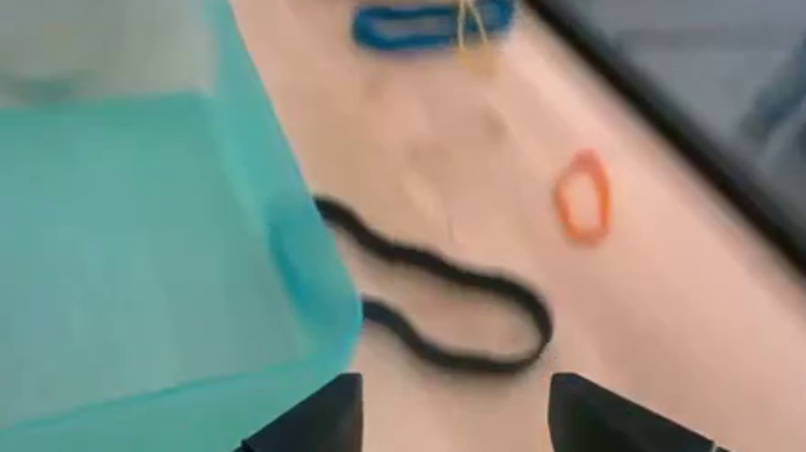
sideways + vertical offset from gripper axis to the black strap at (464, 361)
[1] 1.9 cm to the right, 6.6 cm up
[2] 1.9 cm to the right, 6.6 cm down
2

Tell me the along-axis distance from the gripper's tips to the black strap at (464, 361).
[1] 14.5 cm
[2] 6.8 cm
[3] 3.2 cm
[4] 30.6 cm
1

